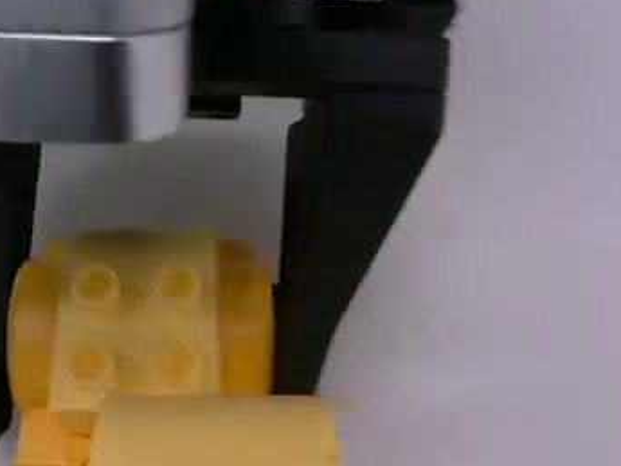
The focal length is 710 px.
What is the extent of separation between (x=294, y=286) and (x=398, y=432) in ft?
0.188

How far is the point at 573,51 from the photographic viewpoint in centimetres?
24.5

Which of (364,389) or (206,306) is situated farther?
(364,389)

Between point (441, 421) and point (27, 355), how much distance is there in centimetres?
9.8

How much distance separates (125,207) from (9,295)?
5.7 centimetres

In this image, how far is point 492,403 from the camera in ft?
0.584

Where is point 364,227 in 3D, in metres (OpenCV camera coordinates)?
(0.009, -0.001, 0.127)

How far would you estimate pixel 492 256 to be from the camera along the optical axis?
0.200m

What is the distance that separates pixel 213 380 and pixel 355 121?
54 mm

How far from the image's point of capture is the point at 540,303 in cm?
19.5

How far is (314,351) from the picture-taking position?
14.3 cm

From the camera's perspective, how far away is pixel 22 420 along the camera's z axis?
0.136 meters

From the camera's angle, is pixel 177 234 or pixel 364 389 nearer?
pixel 177 234

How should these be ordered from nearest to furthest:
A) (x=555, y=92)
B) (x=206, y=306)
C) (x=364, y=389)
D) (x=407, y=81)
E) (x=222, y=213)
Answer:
(x=407, y=81)
(x=206, y=306)
(x=364, y=389)
(x=222, y=213)
(x=555, y=92)

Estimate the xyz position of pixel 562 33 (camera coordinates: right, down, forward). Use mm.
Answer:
(81, -65, 249)

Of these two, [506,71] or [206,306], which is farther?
[506,71]

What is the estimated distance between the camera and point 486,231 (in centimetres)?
20.4

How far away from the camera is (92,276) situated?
0.451 feet

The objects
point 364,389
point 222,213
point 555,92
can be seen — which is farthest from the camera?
point 555,92

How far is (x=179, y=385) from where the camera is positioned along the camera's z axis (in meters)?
0.130

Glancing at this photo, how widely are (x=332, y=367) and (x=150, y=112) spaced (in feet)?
0.353

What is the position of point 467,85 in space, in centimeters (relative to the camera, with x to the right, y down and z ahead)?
(4.8, -4.6, 23.2)

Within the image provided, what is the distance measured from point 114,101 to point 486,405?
0.131 metres
